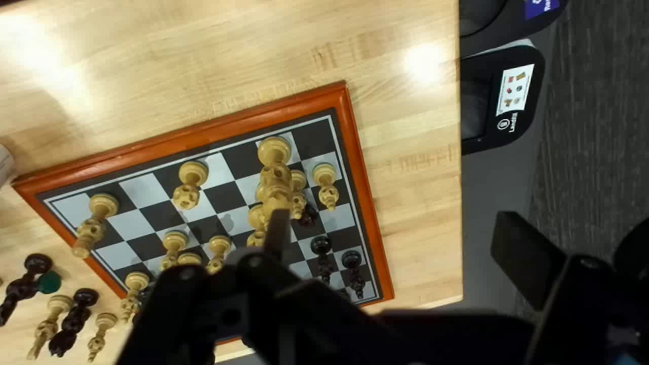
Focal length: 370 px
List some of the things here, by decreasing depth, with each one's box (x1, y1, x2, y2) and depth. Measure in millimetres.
beige chess piece: [87, 313, 118, 363], 544 mm
beige chess piece: [26, 295, 74, 360], 511 mm
dark brown chess piece: [341, 250, 366, 300], 509 mm
dark brown chess piece: [310, 236, 332, 284], 488 mm
beige chess piece: [121, 271, 149, 323], 475 mm
dark brown chess piece: [48, 288, 99, 357], 472 mm
beige chess piece: [206, 235, 232, 274], 457 mm
chess board: [15, 84, 393, 304], 453 mm
beige chess piece: [160, 231, 188, 271], 446 mm
dark brown chess piece: [298, 203, 318, 228], 445 mm
dark brown chess piece: [0, 253, 53, 326], 445 mm
beige chess piece: [246, 204, 267, 247], 437 mm
beige chess piece: [291, 170, 307, 220], 425 mm
beige chess piece: [312, 163, 339, 211], 422 mm
beige chess piece: [71, 193, 119, 259], 404 mm
beige chess piece: [172, 161, 208, 210], 402 mm
beige chess piece: [258, 137, 293, 218], 399 mm

